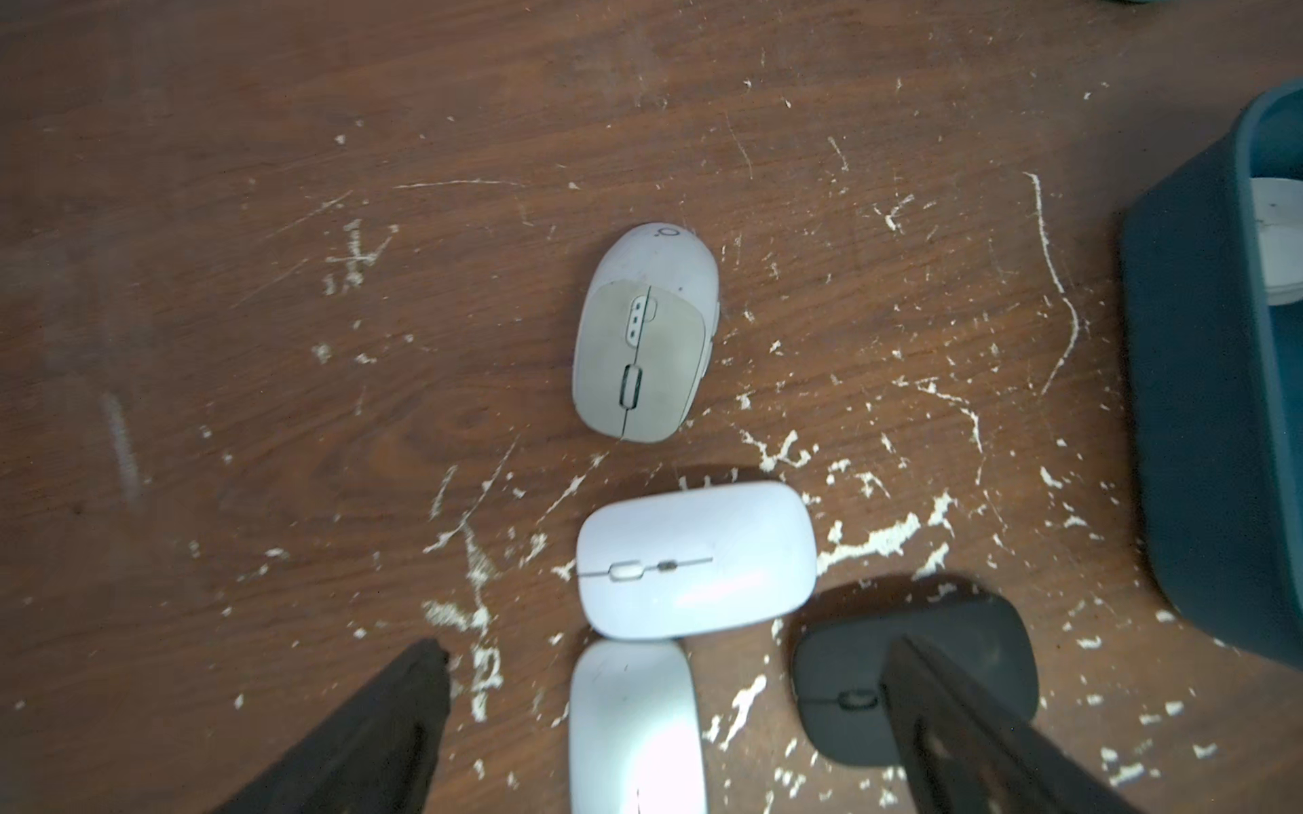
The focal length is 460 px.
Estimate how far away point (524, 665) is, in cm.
21.2
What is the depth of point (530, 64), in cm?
26.5
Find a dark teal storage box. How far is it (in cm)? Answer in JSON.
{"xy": [1196, 459], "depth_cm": 19.9}
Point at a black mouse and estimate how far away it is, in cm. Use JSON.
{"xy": [974, 629], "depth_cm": 19.8}
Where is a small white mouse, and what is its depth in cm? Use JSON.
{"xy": [635, 736], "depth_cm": 18.7}
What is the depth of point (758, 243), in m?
0.25
